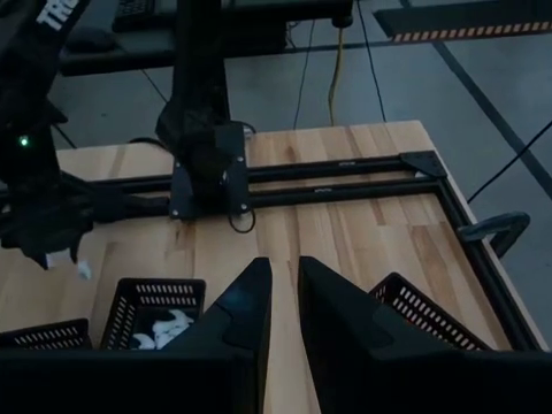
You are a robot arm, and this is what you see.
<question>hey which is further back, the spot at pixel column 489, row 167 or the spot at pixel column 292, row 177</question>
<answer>spot at pixel column 489, row 167</answer>
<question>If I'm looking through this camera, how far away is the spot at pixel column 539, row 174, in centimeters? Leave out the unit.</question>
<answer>198</answer>
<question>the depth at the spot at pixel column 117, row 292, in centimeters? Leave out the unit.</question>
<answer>45</answer>
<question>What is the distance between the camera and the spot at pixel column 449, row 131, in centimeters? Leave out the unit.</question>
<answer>218</answer>
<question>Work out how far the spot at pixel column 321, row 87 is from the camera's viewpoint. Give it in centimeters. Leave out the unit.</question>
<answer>227</answer>
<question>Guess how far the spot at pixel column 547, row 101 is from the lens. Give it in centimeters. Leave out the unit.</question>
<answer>238</answer>
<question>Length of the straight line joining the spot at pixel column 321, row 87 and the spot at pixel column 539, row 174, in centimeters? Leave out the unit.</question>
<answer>122</answer>
